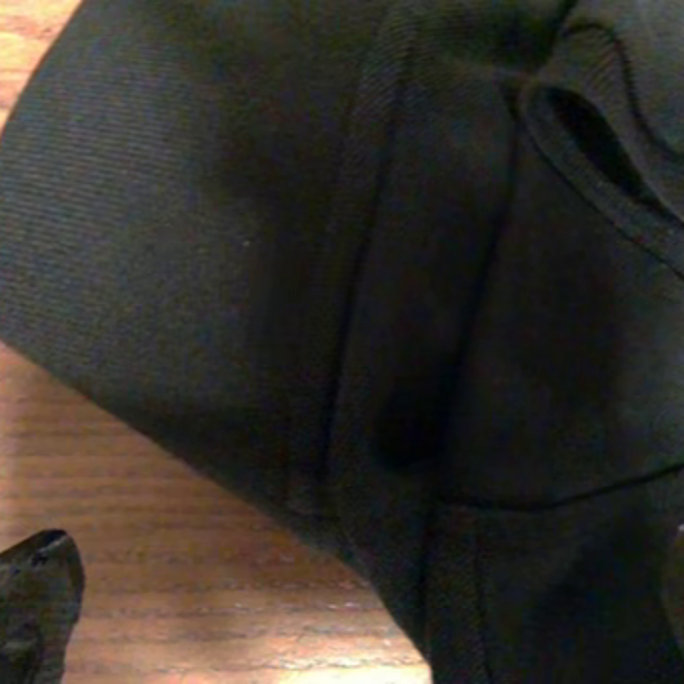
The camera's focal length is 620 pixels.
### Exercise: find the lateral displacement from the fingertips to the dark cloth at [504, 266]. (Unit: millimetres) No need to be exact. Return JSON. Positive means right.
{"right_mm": 23}

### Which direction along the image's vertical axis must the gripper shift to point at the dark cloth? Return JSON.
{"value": "up"}

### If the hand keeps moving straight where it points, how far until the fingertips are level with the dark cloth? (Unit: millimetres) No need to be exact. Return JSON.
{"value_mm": 31}

